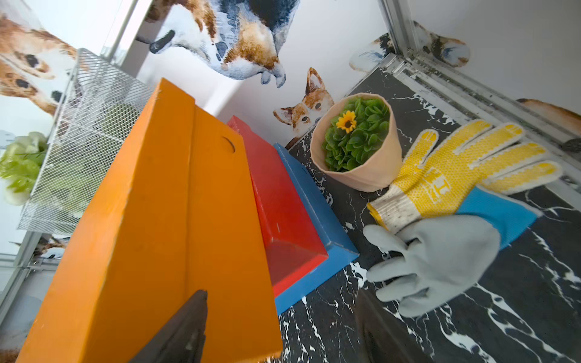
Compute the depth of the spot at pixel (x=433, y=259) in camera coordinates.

27.8 centimeters

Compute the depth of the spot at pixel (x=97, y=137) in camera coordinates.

34.9 centimeters

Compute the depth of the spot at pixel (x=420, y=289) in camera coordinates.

27.5 centimeters

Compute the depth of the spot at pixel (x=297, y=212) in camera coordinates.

29.3 centimeters

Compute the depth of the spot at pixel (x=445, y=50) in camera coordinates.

39.3 centimeters

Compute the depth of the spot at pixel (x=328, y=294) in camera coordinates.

38.1 centimeters

